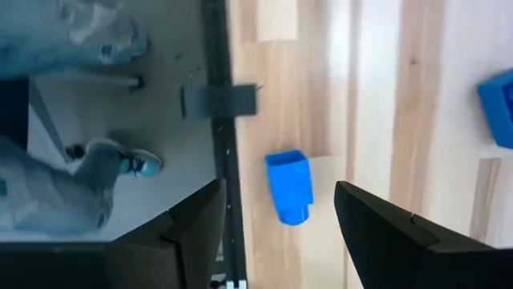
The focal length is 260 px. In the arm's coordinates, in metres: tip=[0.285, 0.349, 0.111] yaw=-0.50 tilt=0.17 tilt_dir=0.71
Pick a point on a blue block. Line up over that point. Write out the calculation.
Blue block: pixel (287, 164)
Spot straight below the gripper: (260, 140)
Error right in the picture ≈ 0.018 m
Error up in the picture ≈ -0.014 m
Picture right, in the arm's axes = (cos(yaw), sin(yaw)) = (cos(-0.50), sin(-0.50)) = (0.878, -0.479)
Picture up, in the arm's axes = (-sin(yaw), cos(yaw)) = (0.479, 0.878)
Move = error right × picture right + error up × picture up = 0.018 × (0.878, -0.479) + (-0.014) × (0.479, 0.878) = (0.009, -0.021) m
Goal = tip + move = (0.285, 0.349) + (0.009, -0.021) = (0.294, 0.328) m
Distance to move = √(0.009² + (-0.021)²) = 0.023 m
Lined up to begin with (within 0.02 m)? 0.023 ≥ 0.02, so no
